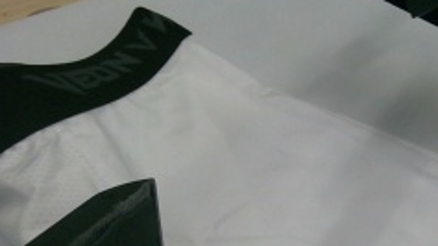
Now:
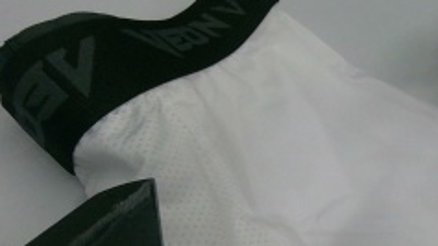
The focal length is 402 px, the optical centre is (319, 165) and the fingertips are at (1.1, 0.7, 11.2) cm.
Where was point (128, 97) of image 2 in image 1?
[25, 134]
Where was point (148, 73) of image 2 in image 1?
[48, 111]
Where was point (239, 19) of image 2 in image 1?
[150, 54]
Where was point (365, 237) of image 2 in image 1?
[260, 240]
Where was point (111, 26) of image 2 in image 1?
[12, 74]
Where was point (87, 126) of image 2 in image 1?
out of view
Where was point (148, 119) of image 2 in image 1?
[43, 152]
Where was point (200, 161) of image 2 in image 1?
[95, 185]
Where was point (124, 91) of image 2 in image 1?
[21, 130]
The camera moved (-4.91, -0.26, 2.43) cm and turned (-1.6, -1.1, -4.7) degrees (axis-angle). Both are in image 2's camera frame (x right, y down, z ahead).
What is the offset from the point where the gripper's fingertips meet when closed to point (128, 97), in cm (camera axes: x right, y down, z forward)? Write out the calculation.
Same point in image 1: (25, 134)
Lens distortion: small
Corrected for the turn = (25, 134) rotated by (1.6, 1.1, 4.7) degrees = (40, 100)
Shift in x = 40 - 128 = -88 px
Pixels from centre = 40 - 319 = -279 px
Depth = (focal length * move right - pixels from centre * move ahead) / shift = (402 * (-4.91) - (-279) * 2.43) / (-88) = (-1973.82 - (-677.97)) / (-88) = -1295.85 / (-88) = 14.7 cm
Right of the camera = (x - centre x) * depth / focal length = (128 - 319) * 14.7 / 402 = -7.0 cm
Down from the camera = (y - centre y) * depth / focal length = (97 - 165) * 14.7 / 402 = -2.5 cm
From the fingertips = (right, down, depth) - fingertips = (-7.0, -2.5, 14.7) - (1.1, 0.7, 11.2) = (-8.1, -3.2, 3.5) cm
If I closed now, would that point be between the fingertips? no
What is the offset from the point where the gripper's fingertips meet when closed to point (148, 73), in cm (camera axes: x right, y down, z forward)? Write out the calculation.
Same point in image 1: (48, 111)
Lens distortion: small
Corrected for the turn = (48, 111) rotated by (1.6, 1.1, 4.7) degrees = (64, 79)
Shift in x = 64 - 148 = -84 px
Pixels from centre = 64 - 319 = -255 px
Depth = (focal length * move right - pixels from centre * move ahead) / shift = (402 * (-4.91) - (-255) * 2.43) / (-84) = (-1973.82 - (-619.65)) / (-84) = -1354.17 / (-84) = 16.1 cm
Right of the camera = (x - centre x) * depth / focal length = (148 - 319) * 16.1 / 402 = -6.8 cm
Down from the camera = (y - centre y) * depth / focal length = (73 - 165) * 16.1 / 402 = -3.7 cm
From the fingertips = (right, down, depth) - fingertips = (-6.8, -3.7, 16.1) - (1.1, 0.7, 11.2) = (-7.9, -4.4, 4.9) cm
If I closed now, would that point be between the fingertips? no
